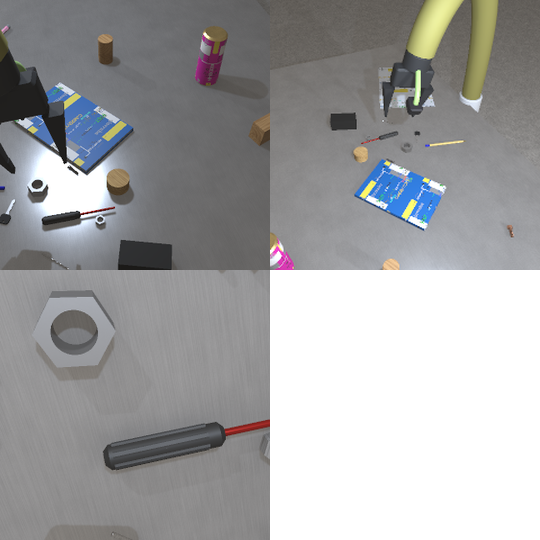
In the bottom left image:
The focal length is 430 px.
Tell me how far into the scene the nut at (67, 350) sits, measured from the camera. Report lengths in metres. 0.204 m
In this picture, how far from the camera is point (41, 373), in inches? 8.6 in
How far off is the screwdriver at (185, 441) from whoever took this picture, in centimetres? 22.9 cm
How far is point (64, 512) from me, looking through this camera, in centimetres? 25.6 cm
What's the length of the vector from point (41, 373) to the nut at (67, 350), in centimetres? 2.4 cm
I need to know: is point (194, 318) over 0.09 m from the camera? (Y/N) Y
